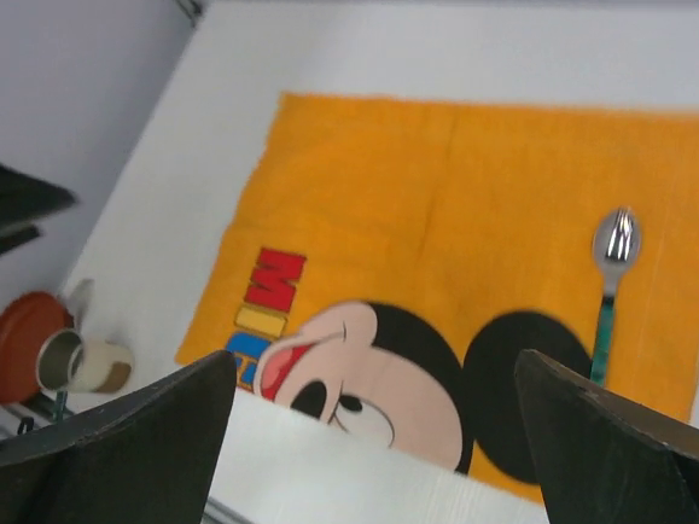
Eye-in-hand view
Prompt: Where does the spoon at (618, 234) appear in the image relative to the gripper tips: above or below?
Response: Above

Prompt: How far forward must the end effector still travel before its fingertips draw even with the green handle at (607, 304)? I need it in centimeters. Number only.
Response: 20.3

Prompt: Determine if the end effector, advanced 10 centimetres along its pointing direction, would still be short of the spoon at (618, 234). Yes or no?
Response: Yes

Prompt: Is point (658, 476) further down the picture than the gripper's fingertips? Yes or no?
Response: Yes

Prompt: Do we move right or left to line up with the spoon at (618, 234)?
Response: right

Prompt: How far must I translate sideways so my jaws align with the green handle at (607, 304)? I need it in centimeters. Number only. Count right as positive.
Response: 21.8

